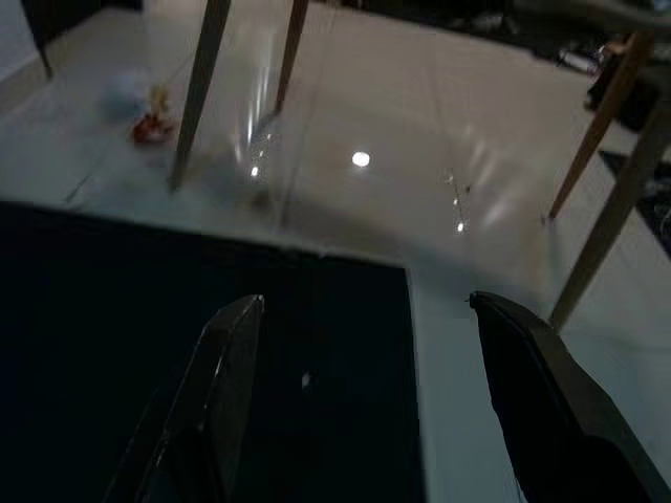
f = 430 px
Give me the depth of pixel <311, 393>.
Measured from the camera, pixel <311, 393> is 82.1 centimetres away.
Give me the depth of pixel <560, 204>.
Measured from the camera, pixel <560, 204> is 133.8 centimetres away.
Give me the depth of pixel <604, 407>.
Measured from the camera, pixel <604, 407> is 6.9 centimetres away.
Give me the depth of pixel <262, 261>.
Measured from the camera, pixel <262, 261> is 101.0 centimetres away.
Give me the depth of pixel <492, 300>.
Measured from the camera, pixel <492, 300> is 10.2 centimetres away.
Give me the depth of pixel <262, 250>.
Measured from the camera, pixel <262, 250> is 103.4 centimetres away.
